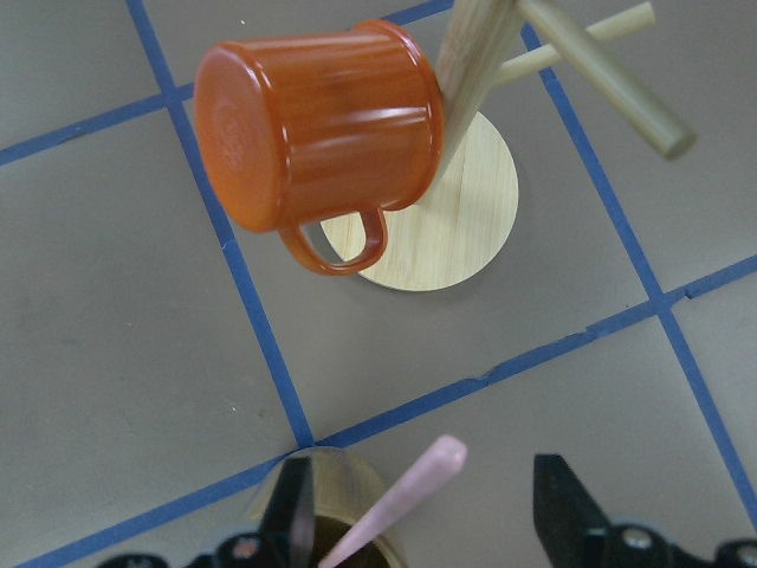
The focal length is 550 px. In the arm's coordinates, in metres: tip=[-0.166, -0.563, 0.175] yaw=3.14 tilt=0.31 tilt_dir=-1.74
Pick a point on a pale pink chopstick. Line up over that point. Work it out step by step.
Pale pink chopstick: at (402, 501)
Where the gripper would land: (421, 482)
Error right in the image: about -0.006 m
Error up in the image: about -0.003 m
Image right, in the arm's axes = (cos(yaw), sin(yaw)) = (cos(3.14), sin(3.14)) = (-1.000, 0.002)
Image up, in the arm's axes = (-sin(yaw), cos(yaw)) = (-0.002, -1.000)
Move = error right * image right + error up * image up = -0.006 * (-1.000, 0.002) + (-0.003) * (-0.002, -1.000) = (0.006, 0.003) m
Target = tip + move = (-0.166, -0.563) + (0.006, 0.003) = (-0.160, -0.560) m
Distance to move = sqrt(0.006^2 + 0.003^2) = 0.007 m
Already lined up (within 0.02 m)? 0.007 < 0.02, so yes
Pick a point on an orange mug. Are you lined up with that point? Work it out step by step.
Orange mug: at (321, 118)
Where the gripper would land: (421, 482)
Error right in the image: about -0.029 m
Error up in the image: about 0.114 m
Image right, in the arm's axes = (cos(yaw), sin(yaw)) = (cos(3.14), sin(3.14)) = (-1.000, 0.002)
Image up, in the arm's axes = (-sin(yaw), cos(yaw)) = (-0.002, -1.000)
Move = error right * image right + error up * image up = -0.029 * (-1.000, 0.002) + 0.114 * (-0.002, -1.000) = (0.029, -0.114) m
Target = tip + move = (-0.166, -0.563) + (0.029, -0.114) = (-0.137, -0.677) m
Distance to move = sqrt(0.029^2 + (-0.114)^2) = 0.118 m
Lined up (within 0.02 m)? 0.118 >= 0.02, so no
